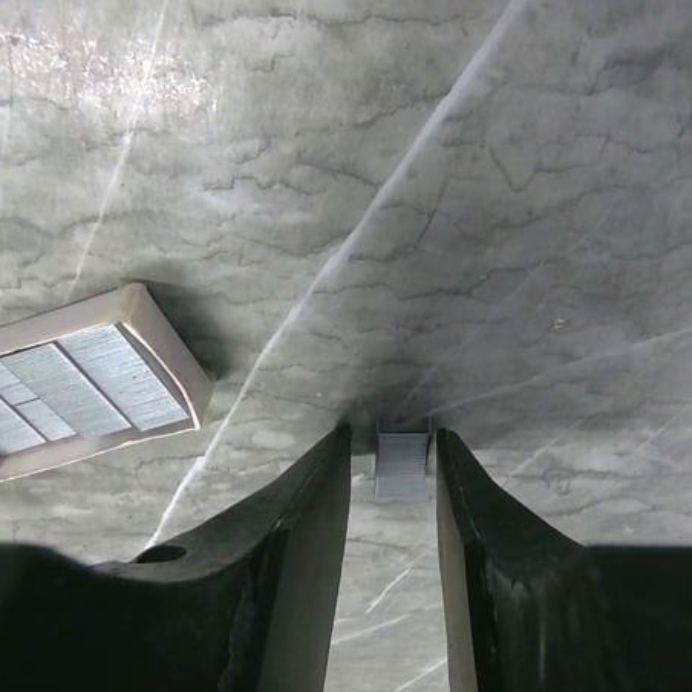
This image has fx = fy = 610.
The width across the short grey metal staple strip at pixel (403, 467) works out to 1.3 cm.
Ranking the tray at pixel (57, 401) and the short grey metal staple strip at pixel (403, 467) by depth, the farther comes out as the short grey metal staple strip.
